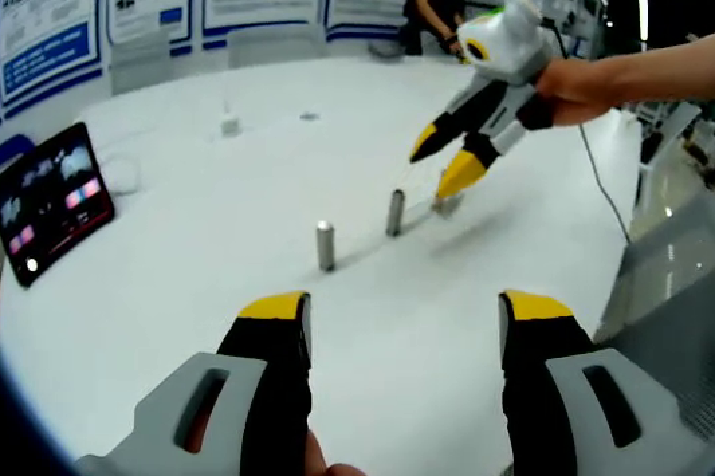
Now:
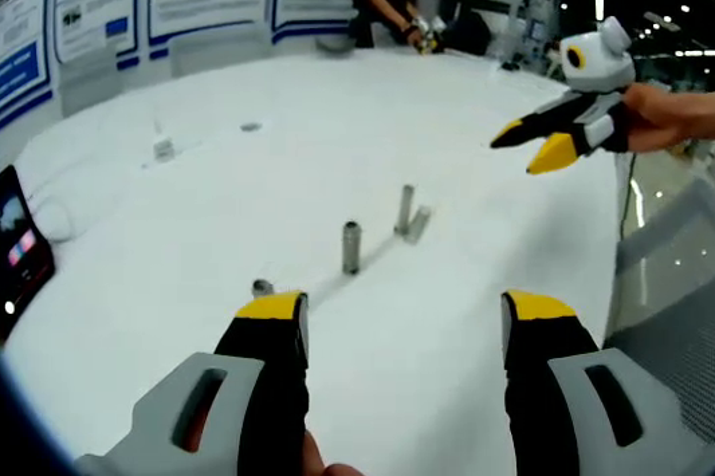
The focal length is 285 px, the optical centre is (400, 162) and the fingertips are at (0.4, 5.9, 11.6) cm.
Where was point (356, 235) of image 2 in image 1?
[401, 202]
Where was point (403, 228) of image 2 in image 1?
[438, 207]
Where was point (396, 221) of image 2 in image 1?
[433, 202]
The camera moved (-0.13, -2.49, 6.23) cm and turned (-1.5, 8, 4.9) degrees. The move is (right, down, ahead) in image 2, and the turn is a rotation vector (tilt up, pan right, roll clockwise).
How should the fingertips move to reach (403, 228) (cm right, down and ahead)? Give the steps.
In image 1: (438, 207)
Lens distortion: small
Without the rotation = (438, 207) rotated by (1.5, -8, -4.9) degrees = (401, 197)
Shift in y = 197 - 228 = -31 px
Pixels from centre = 197 - 162 = 35 px
Depth = (focal length * move down - pixels from centre * move ahead) / shift = (285 * (-2.49) - 35 * 6.23) / (-31) = (-709.65 - 218.05) / (-31) = -927.7 / (-31) = 29.9 cm
Right of the camera = (x - centre x) * depth / focal length = (403 - 400) * 29.9 / 285 = 0.3 cm
Down from the camera = (y - centre y) * depth / focal length = (228 - 162) * 29.9 / 285 = 6.9 cm
From the fingertips = (right, down, depth) - fingertips = (0.3, 6.9, 29.9) - (0.4, 5.9, 11.6) = (-0.1, 1.0, 18.3) cm
If I closed now, would that point be between the fingertips? no
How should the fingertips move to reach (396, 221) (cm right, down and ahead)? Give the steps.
In image 1: (433, 202)
Lens distortion: small
Without the rotation = (433, 202) rotated by (1.5, -8, -4.9) degrees = (396, 193)
Shift in y = 193 - 221 = -28 px
Pixels from centre = 193 - 162 = 31 px
Depth = (focal length * move down - pixels from centre * move ahead) / shift = (285 * (-2.49) - 31 * 6.23) / (-28) = (-709.65 - 193.13) / (-28) = -902.78 / (-28) = 32.2 cm
Right of the camera = (x - centre x) * depth / focal length = (396 - 400) * 32.2 / 285 = -0.5 cm
Down from the camera = (y - centre y) * depth / focal length = (221 - 162) * 32.2 / 285 = 6.7 cm
From the fingertips = (right, down, depth) - fingertips = (-0.5, 6.7, 32.2) - (0.4, 5.9, 11.6) = (-0.9, 0.8, 20.6) cm
If I closed now, would that point be between the fingertips? no
